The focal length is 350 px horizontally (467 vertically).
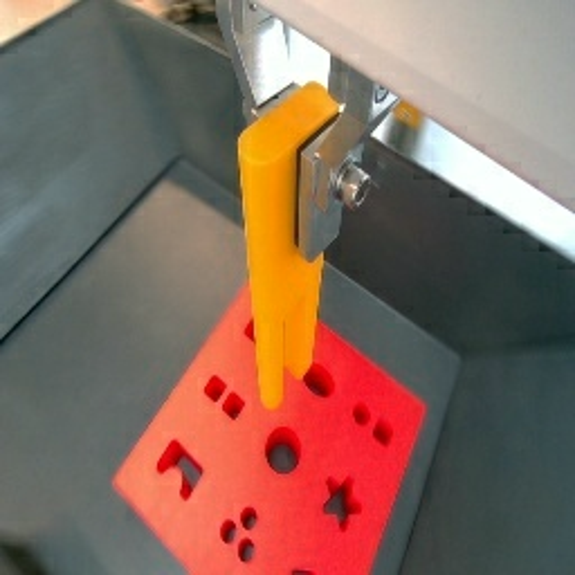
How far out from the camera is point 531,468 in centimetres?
32.9

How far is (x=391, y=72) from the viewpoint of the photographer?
0.237 feet

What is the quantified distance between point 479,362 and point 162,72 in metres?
0.544

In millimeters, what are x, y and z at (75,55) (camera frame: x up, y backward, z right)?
(253, -503, -298)

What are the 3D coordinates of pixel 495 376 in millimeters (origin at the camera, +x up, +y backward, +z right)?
(-79, -412, 255)

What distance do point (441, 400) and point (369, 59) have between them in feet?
1.393

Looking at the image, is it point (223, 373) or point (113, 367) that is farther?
point (113, 367)

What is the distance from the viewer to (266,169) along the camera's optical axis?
116 millimetres

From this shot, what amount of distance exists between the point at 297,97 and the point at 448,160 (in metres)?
0.373

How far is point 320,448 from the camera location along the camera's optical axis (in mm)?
354

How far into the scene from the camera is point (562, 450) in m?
0.321

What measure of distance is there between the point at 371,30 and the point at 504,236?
369mm

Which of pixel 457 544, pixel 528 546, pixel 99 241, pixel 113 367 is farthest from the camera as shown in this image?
pixel 99 241

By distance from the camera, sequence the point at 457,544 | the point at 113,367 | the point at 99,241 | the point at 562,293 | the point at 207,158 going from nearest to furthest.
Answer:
the point at 457,544
the point at 562,293
the point at 113,367
the point at 99,241
the point at 207,158

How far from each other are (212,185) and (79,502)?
1.219 ft

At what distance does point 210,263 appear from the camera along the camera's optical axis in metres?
0.504

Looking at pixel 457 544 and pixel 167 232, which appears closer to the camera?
pixel 457 544

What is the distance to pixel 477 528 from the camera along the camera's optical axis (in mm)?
328

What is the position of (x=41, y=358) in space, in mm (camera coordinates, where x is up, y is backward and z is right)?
(-66, -434, -299)

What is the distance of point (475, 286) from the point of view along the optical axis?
409 millimetres

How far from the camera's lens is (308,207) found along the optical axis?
12.6 centimetres

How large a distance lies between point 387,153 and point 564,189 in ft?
1.202

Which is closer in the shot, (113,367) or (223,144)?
(113,367)
